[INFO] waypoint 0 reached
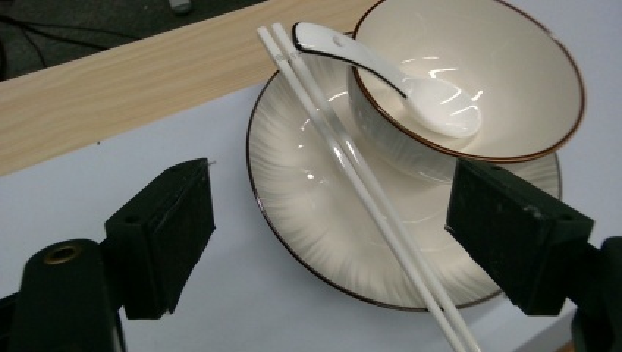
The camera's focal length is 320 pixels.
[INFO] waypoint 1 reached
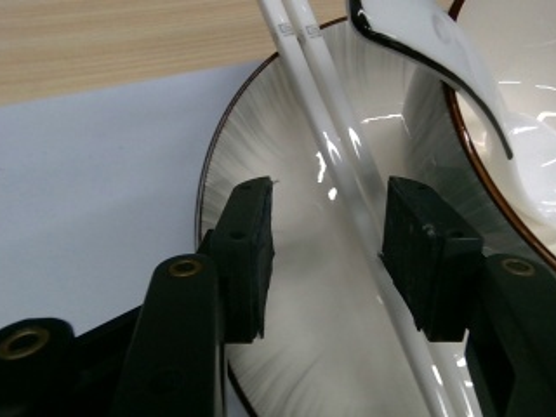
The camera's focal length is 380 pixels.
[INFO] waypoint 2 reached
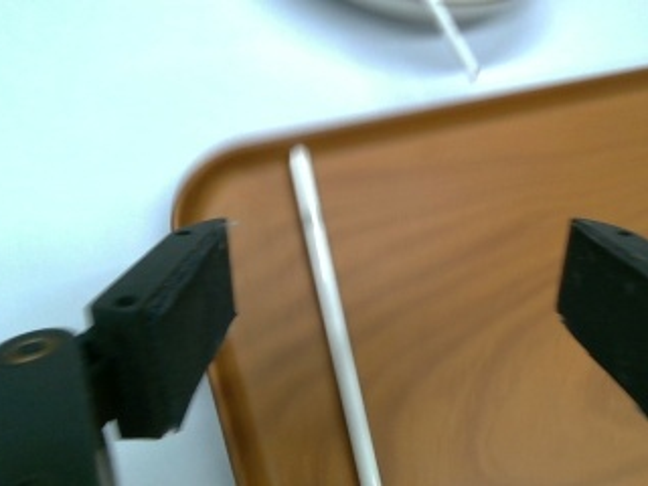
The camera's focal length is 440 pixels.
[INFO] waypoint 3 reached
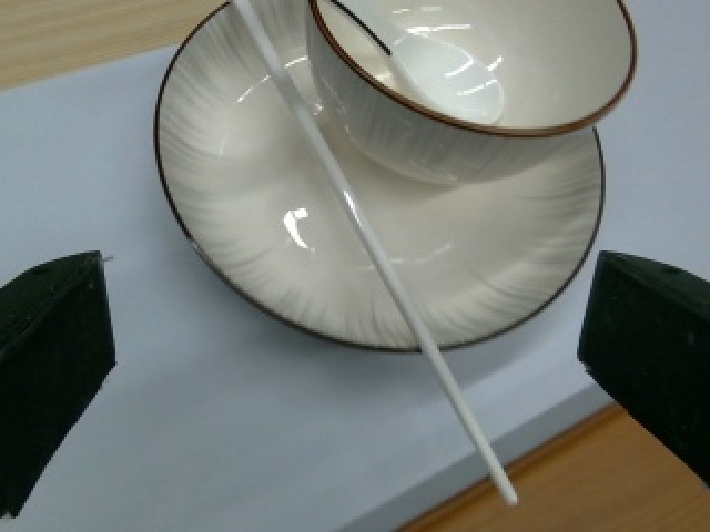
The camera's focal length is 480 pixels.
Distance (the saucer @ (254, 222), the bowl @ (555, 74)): 130 millimetres.
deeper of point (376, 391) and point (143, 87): Point (143, 87).
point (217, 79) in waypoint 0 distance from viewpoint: 259 millimetres.
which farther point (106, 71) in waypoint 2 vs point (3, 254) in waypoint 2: Point (106, 71) in waypoint 2.
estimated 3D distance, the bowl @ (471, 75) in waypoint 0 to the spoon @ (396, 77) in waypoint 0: 57 millimetres.
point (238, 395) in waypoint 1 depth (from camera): 92 millimetres.
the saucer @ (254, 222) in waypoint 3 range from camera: 190 millimetres.
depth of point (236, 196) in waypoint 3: 193 millimetres.
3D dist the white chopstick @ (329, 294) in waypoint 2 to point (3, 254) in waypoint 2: 107 millimetres.
